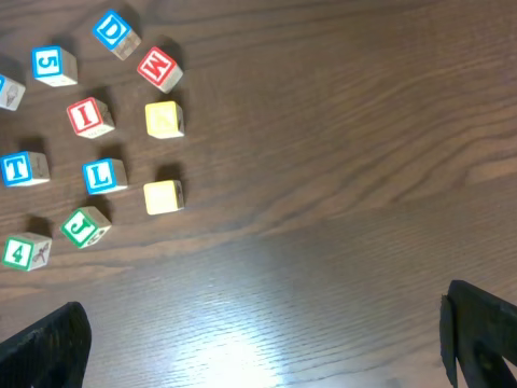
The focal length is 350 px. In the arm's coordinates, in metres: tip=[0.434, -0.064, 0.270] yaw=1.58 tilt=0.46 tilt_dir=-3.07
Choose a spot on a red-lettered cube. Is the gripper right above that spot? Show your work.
Red-lettered cube: at (89, 114)
Going straight down, the gripper lands at: (264, 233)
Gap right in the image ≈ -0.175 m
Gap up in the image ≈ 0.120 m
Image right, in the arm's axes = (cos(yaw), sin(yaw)) = (cos(1.58), sin(1.58)) = (-0.009, 1.000)
Image up, in the arm's axes = (-sin(yaw), cos(yaw)) = (-1.000, -0.009)
Move = gap right * image right + gap up * image up = -0.175 * (-0.009, 1.000) + 0.120 * (-1.000, -0.009) = (-0.118, -0.176) m
Target = tip + move = (0.434, -0.064) + (-0.118, -0.176) = (0.316, -0.240) m
Distance to move = sqrt((-0.118)^2 + (-0.176)^2) = 0.212 m
Lined up (within 0.02 m)? 0.212 >= 0.02, so no
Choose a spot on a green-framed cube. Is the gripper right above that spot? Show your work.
Green-framed cube: at (87, 225)
Going straight down, the gripper lands at: (264, 233)
Gap right in the image ≈ -0.177 m
Gap up in the image ≈ 0.009 m
Image right, in the arm's axes = (cos(yaw), sin(yaw)) = (cos(1.58), sin(1.58)) = (-0.009, 1.000)
Image up, in the arm's axes = (-sin(yaw), cos(yaw)) = (-1.000, -0.009)
Move = gap right * image right + gap up * image up = -0.177 * (-0.009, 1.000) + 0.009 * (-1.000, -0.009) = (-0.007, -0.177) m
Target = tip + move = (0.434, -0.064) + (-0.007, -0.177) = (0.427, -0.241) m
Distance to move = sqrt((-0.007)^2 + (-0.177)^2) = 0.177 m
Lined up (within 0.02 m)? 0.177 >= 0.02, so no
